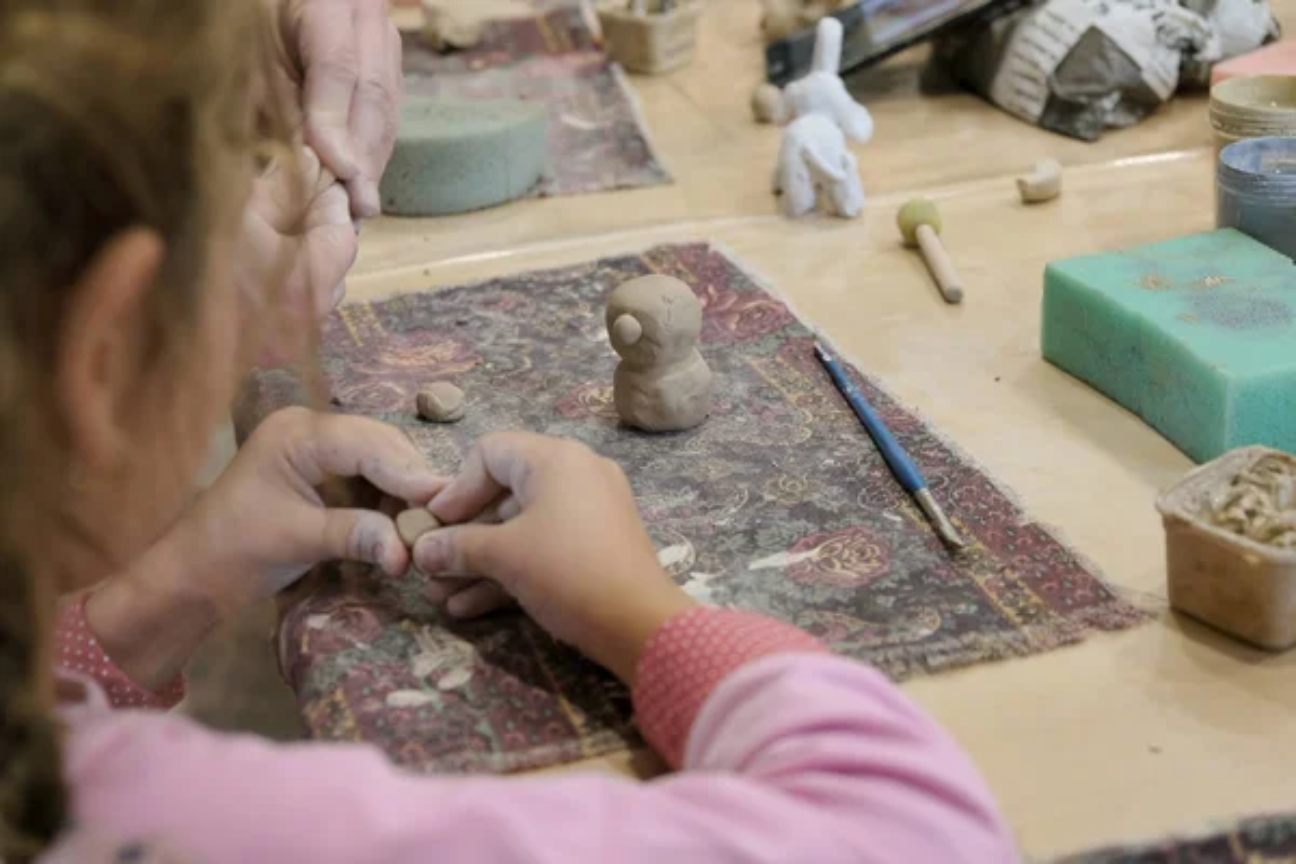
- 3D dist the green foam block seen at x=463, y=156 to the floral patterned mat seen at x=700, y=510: 51 cm
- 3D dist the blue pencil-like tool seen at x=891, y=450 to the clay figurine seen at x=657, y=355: 13 cm
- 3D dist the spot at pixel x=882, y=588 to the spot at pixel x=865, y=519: 6 cm
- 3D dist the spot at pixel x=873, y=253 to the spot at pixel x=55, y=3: 75 cm
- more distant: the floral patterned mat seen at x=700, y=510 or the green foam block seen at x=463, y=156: the green foam block
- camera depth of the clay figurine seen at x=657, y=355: 119 cm
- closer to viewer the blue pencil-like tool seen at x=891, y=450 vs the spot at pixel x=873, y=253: the blue pencil-like tool seen at x=891, y=450
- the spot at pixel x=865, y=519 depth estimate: 111 cm
